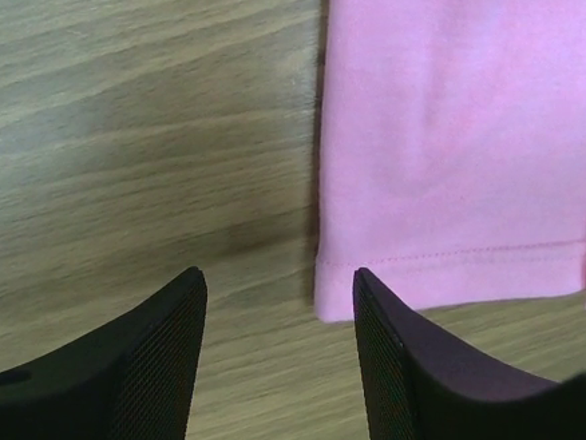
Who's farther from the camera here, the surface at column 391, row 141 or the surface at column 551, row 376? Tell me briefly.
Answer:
Looks like the surface at column 551, row 376.
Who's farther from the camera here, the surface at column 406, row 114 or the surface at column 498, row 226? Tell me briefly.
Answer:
Looks like the surface at column 498, row 226.
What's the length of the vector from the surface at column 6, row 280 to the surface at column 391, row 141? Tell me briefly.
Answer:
Around 5.0 in, point to point.
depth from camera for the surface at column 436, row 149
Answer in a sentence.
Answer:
The surface at column 436, row 149 sits about 6.5 in away.
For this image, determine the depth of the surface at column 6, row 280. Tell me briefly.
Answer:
6.4 in or so.
